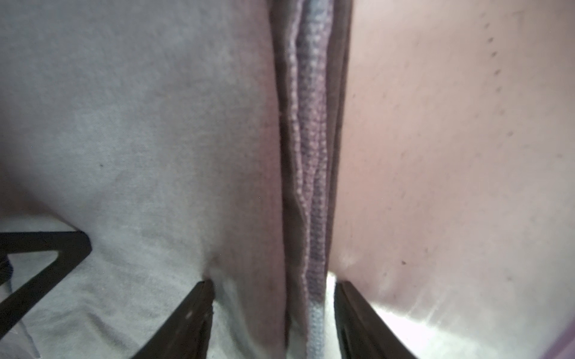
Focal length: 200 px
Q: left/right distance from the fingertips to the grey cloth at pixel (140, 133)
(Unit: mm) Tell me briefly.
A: Close to 60 millimetres left.
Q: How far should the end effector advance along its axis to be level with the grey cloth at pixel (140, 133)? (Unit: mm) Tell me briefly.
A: Still 21 millimetres.
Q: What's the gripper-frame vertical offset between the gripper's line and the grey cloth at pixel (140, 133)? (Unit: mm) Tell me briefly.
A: Approximately 66 millimetres up.
